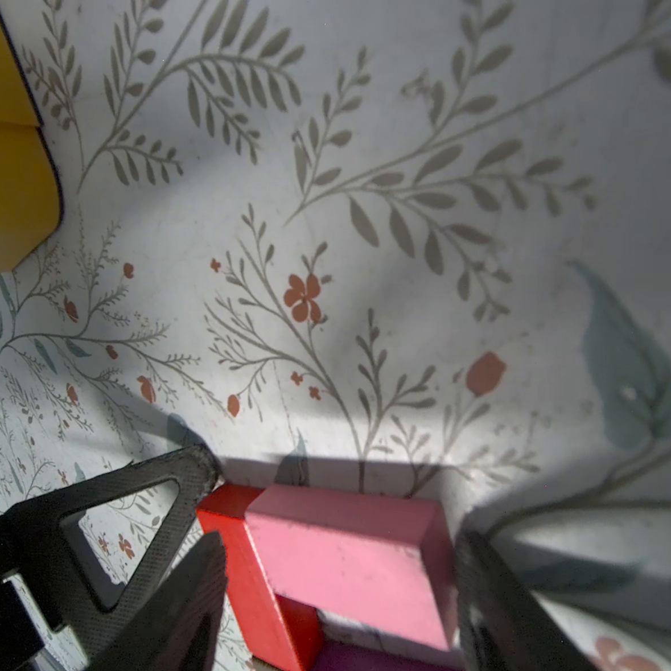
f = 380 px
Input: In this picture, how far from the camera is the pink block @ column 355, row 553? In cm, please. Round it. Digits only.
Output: 10
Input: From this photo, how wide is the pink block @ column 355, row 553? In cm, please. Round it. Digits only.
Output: 3
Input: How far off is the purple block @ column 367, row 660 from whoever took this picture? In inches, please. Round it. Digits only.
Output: 5
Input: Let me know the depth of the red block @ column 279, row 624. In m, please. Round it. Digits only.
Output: 0.13
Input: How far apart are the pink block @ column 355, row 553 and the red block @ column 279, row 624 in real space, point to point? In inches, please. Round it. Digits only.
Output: 2
